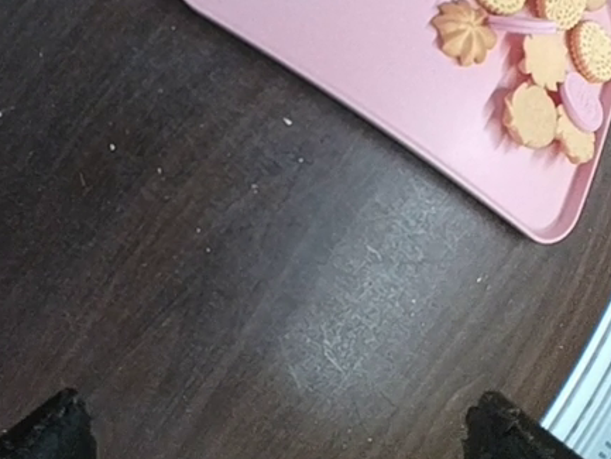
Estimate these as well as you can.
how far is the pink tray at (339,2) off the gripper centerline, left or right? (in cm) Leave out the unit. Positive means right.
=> 3
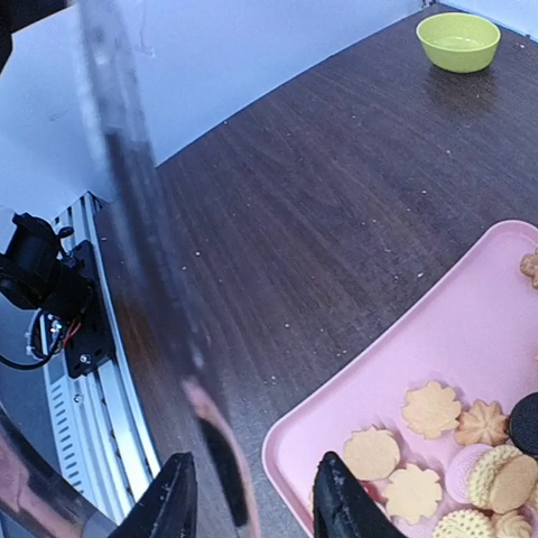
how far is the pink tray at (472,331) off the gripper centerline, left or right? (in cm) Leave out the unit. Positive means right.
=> 18
